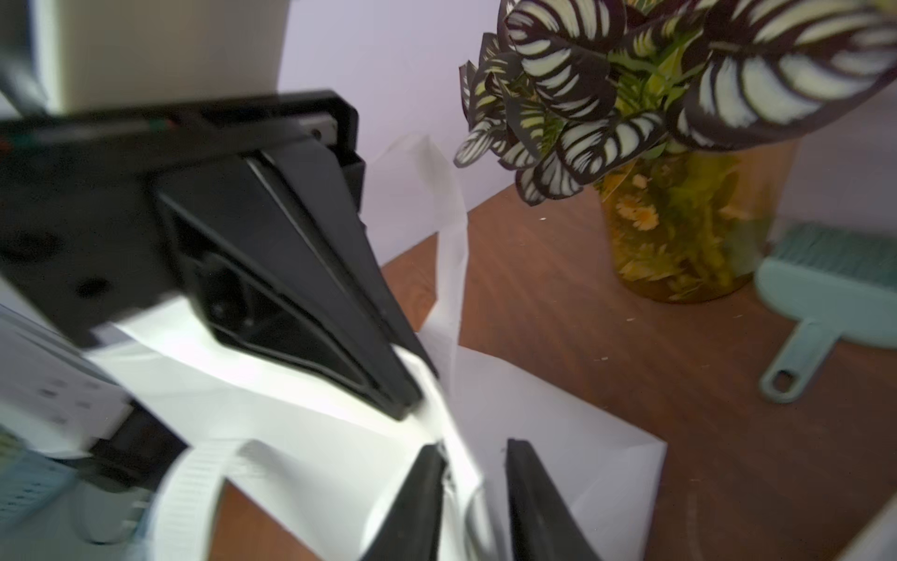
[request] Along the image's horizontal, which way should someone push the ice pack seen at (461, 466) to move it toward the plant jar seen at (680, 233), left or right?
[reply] Right.
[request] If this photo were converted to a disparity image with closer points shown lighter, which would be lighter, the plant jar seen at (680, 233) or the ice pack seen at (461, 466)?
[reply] The ice pack.
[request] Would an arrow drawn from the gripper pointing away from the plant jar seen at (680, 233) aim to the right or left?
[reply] Left.
